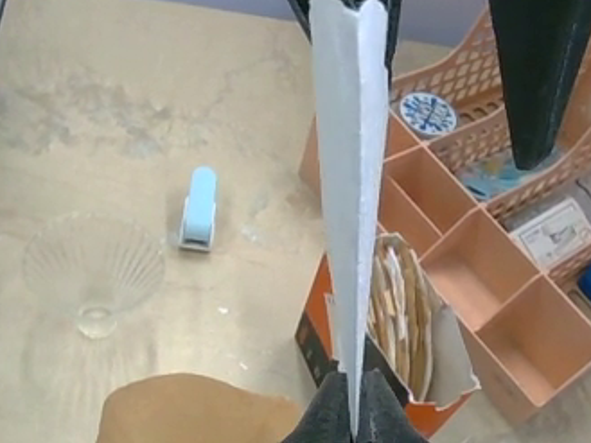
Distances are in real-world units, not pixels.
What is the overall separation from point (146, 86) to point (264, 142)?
5.26 inches

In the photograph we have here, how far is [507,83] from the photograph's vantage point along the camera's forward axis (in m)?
0.204

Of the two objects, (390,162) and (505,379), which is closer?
(505,379)

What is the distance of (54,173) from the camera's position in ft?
2.178

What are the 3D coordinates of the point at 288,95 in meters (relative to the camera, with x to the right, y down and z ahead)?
(-0.006, -0.134, 0.790)

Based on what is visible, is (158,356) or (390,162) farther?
(390,162)

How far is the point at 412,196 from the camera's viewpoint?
67.4cm

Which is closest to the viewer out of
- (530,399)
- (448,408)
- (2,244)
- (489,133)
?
(448,408)

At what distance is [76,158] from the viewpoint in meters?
0.678

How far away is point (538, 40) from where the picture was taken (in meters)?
0.189

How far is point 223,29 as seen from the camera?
2.759 feet

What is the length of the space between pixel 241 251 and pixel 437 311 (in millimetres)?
219

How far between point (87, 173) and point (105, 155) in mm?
28

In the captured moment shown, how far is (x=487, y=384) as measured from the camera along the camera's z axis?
589 millimetres

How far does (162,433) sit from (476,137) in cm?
50.5

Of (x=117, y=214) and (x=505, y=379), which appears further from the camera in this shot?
(x=117, y=214)

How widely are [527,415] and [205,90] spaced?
0.460 meters

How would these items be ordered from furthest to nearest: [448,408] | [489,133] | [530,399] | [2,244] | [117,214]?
[489,133] → [117,214] → [2,244] → [530,399] → [448,408]

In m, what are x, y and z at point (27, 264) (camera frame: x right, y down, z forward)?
(-0.217, 0.037, 0.596)

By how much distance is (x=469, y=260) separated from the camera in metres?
0.642

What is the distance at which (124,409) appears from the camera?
0.304m

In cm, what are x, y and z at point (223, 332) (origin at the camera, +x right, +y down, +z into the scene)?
(-5.9, 9.3, 58.8)

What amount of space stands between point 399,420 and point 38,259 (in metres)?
0.540
